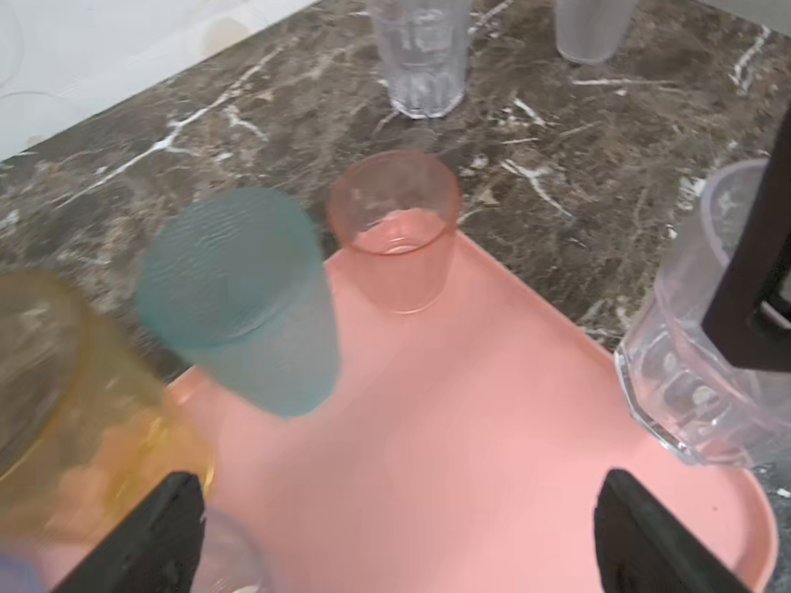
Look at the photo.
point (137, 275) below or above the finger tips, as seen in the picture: Above
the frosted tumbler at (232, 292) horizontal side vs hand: Left
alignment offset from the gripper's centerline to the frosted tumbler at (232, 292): 2.6in to the left, 1.0in down
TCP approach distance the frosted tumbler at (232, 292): 4.3in
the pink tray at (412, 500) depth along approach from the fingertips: 4.1in
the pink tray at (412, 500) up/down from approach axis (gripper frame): 5.6in down
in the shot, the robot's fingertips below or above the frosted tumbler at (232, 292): Below
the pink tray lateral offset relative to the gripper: 0.4in to the right
